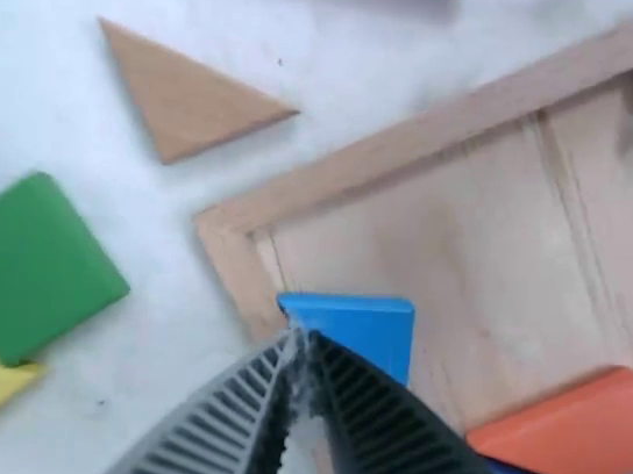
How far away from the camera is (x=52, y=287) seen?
0.421 feet

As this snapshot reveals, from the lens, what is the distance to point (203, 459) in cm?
8.7

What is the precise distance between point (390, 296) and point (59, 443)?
0.325 feet

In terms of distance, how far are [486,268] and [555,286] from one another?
0.061 ft

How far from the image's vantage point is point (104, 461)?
0.479 feet

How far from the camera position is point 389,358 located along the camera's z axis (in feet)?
0.44

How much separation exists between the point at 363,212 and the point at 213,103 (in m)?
0.04

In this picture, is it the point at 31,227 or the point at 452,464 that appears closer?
the point at 452,464

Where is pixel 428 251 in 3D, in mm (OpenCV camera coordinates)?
(29, 4, 134)

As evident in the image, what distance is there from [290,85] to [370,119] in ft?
0.07

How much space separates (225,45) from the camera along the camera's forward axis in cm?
12.8

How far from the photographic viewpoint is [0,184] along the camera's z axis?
13.5 centimetres

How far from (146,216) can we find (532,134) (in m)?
0.10

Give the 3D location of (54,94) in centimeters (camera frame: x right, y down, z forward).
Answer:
(-6.3, -3.4, 13.1)

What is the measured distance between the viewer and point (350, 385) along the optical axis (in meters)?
0.11

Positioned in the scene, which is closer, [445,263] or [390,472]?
[390,472]

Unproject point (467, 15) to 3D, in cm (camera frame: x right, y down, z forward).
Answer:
(3.6, -5.2, 12.5)

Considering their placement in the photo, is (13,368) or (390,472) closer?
(390,472)

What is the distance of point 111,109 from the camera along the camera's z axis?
13.1 centimetres

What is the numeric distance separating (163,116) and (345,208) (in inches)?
1.87

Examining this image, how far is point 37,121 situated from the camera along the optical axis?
0.433 ft
